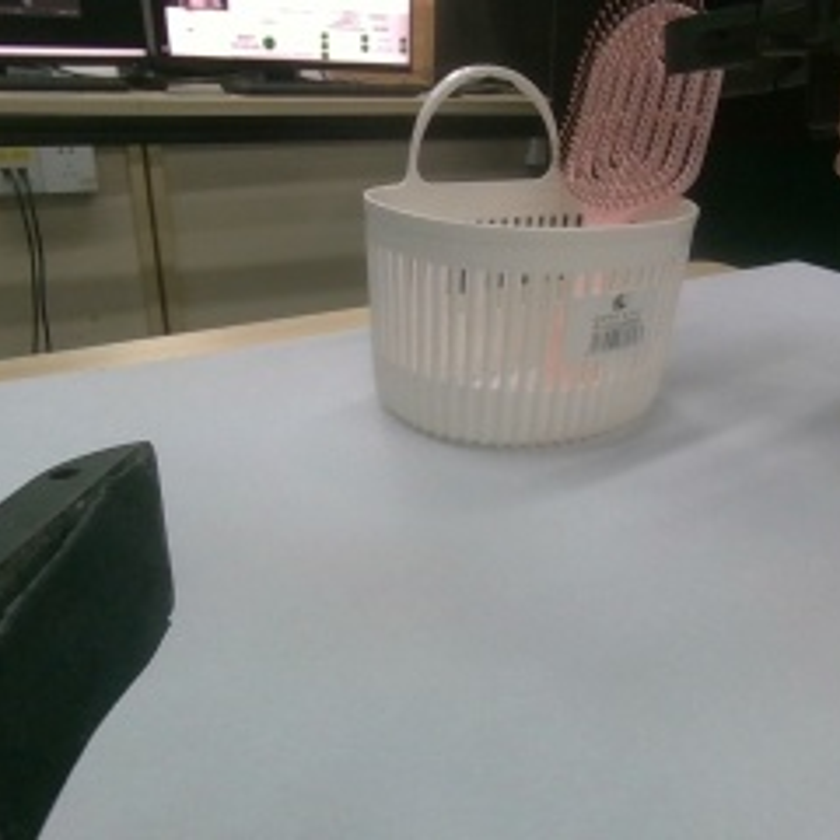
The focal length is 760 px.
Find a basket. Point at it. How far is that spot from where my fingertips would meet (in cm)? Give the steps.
Where the fingertips would meet: at (521, 470), depth ≈ 11.4 cm
Basket: at (523, 299), depth ≈ 30.6 cm
Ahead = object depth - fingertip depth = 30.6 - 11.4 = 19.2 cm
Right of the fingertips ≈ 1.7 cm
Down from the fingertips ≈ -5.6 cm
Distance = √(ahead² + right² + down²) = √(19.2² + 1.7² + (-5.6)²) = 20.1 cm
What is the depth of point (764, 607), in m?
0.251
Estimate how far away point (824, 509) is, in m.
0.309
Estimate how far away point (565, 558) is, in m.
0.272
